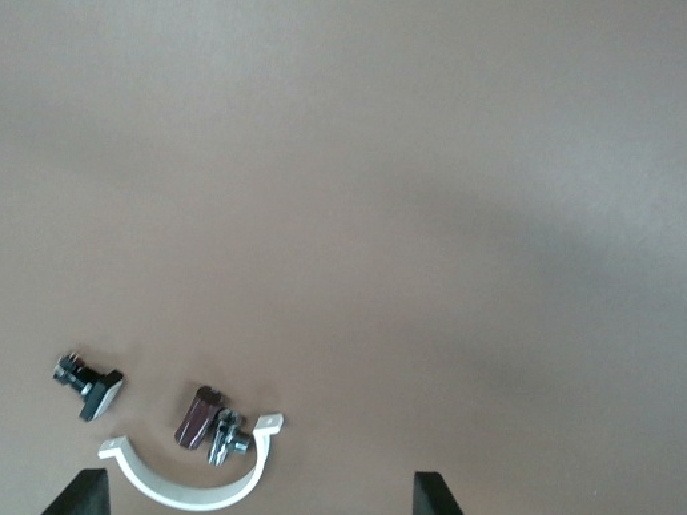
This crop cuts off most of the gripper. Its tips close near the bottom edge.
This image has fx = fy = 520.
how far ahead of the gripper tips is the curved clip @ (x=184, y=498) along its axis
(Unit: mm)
379 millimetres
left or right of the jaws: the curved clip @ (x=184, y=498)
left
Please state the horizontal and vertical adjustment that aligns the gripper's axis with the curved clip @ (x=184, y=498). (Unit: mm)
left 108 millimetres, down 182 millimetres
